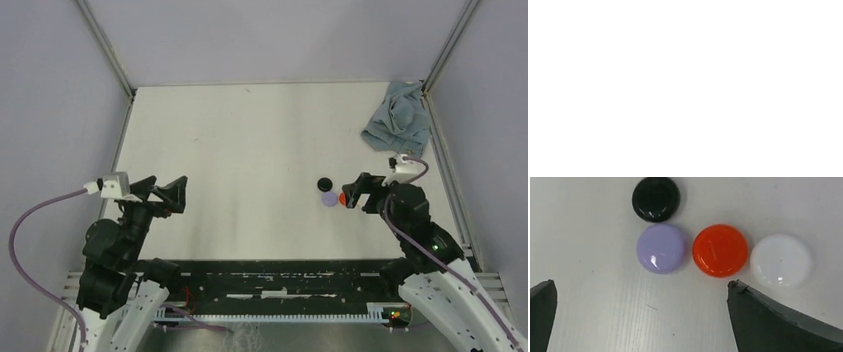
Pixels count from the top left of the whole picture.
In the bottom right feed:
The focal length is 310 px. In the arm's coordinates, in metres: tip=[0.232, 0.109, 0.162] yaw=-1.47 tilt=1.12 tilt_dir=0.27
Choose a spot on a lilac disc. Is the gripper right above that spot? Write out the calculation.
Lilac disc: pixel (661, 249)
Where the gripper would land: (694, 301)
Error right in the picture ≈ -0.029 m
Error up in the picture ≈ 0.050 m
Picture right, in the arm's axes = (cos(yaw), sin(yaw)) = (cos(-1.47), sin(-1.47)) = (0.101, -0.995)
Picture up, in the arm's axes = (-sin(yaw), cos(yaw)) = (0.995, 0.101)
Move = error right · picture right + error up · picture up = -0.029 · (0.101, -0.995) + 0.050 · (0.995, 0.101) = (0.047, 0.034) m
Target = tip + move = (0.232, 0.109) + (0.047, 0.034) = (0.279, 0.143) m
Distance to move = √(0.047² + 0.034²) = 0.058 m
Lined up (within 0.02 m)? 0.058 ≥ 0.02, so no
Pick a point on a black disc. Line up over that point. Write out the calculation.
Black disc: pixel (655, 197)
Where the gripper would land: (694, 301)
Error right in the picture ≈ -0.032 m
Error up in the picture ≈ 0.101 m
Picture right, in the arm's axes = (cos(yaw), sin(yaw)) = (cos(-1.47), sin(-1.47)) = (0.101, -0.995)
Picture up, in the arm's axes = (-sin(yaw), cos(yaw)) = (0.995, 0.101)
Move = error right · picture right + error up · picture up = -0.032 · (0.101, -0.995) + 0.101 · (0.995, 0.101) = (0.097, 0.042) m
Target = tip + move = (0.232, 0.109) + (0.097, 0.042) = (0.329, 0.151) m
Distance to move = √(0.097² + 0.042²) = 0.106 m
Lined up before the move (within 0.02 m)? 0.106 ≥ 0.02, so no
